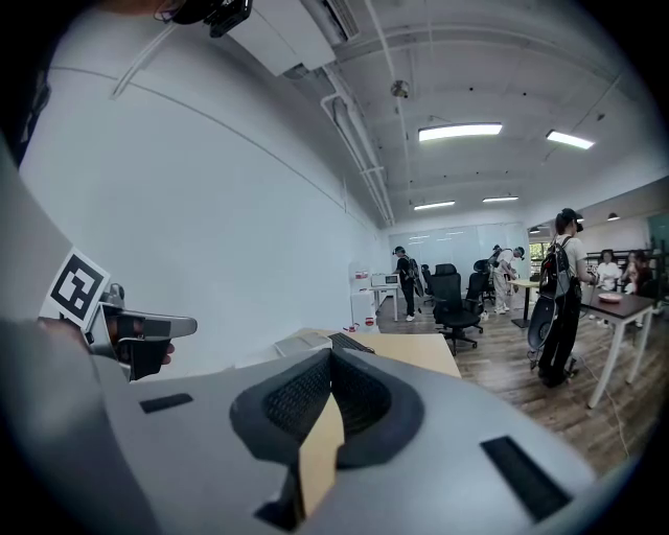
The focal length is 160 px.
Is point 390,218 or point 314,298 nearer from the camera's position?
point 314,298

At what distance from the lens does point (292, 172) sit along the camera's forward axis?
1209 millimetres

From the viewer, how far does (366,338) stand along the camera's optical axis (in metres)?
0.932

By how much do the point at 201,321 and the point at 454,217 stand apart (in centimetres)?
592.4

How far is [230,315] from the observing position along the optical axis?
69.2cm

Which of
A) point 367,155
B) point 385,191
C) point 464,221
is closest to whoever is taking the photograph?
point 367,155

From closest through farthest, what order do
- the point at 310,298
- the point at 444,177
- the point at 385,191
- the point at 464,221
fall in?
the point at 310,298 → the point at 385,191 → the point at 444,177 → the point at 464,221

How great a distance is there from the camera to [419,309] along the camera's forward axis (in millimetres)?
3363

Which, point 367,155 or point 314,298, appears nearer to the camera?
point 314,298

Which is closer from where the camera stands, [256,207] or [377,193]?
[256,207]

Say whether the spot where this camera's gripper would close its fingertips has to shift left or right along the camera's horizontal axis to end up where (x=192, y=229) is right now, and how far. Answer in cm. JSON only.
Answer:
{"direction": "left", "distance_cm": 61.2}

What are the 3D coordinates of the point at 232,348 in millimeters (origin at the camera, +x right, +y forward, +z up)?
(-511, 670, -402)

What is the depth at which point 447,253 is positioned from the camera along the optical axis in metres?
4.228

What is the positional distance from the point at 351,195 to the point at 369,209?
4.626 ft

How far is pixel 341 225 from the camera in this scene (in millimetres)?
2099

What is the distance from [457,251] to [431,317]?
264.9 cm

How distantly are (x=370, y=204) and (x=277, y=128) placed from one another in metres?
3.386

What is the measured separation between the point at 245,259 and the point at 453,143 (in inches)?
158.02

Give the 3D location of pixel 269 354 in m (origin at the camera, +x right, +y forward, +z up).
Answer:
(-0.330, 0.718, -0.439)

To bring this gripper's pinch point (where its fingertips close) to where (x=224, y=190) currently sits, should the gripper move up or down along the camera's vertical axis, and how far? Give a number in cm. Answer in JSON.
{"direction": "up", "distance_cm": 46.7}

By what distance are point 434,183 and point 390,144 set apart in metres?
2.244

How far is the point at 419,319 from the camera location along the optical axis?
2.902m

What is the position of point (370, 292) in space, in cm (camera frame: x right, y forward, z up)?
(51.5, 215.7, -32.1)

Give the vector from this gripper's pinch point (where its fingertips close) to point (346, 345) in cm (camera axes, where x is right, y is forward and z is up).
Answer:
(7.7, 70.2, -36.2)

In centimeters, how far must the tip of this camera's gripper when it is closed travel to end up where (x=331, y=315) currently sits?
161.9

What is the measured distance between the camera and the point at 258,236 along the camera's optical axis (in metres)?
0.897

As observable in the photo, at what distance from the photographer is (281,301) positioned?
1035 millimetres
